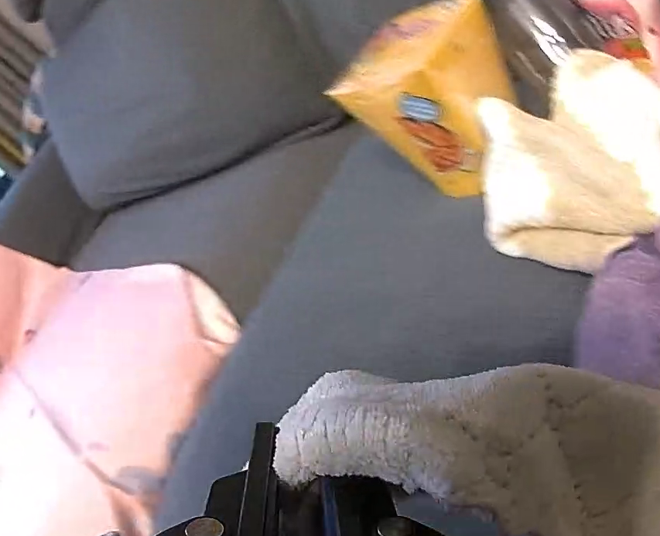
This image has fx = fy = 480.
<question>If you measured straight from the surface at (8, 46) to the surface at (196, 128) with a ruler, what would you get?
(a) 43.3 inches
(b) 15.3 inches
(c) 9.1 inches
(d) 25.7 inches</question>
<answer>(a) 43.3 inches</answer>
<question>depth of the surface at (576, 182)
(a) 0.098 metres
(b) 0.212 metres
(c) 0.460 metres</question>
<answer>(b) 0.212 metres</answer>
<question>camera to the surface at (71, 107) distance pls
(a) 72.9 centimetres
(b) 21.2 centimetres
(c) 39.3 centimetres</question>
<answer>(a) 72.9 centimetres</answer>
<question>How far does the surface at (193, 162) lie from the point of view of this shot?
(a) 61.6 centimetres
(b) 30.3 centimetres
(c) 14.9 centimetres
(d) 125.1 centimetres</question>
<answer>(a) 61.6 centimetres</answer>
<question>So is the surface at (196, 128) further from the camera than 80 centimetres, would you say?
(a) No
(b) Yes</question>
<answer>(a) No</answer>
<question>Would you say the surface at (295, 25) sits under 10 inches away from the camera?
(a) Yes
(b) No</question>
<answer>(b) No</answer>
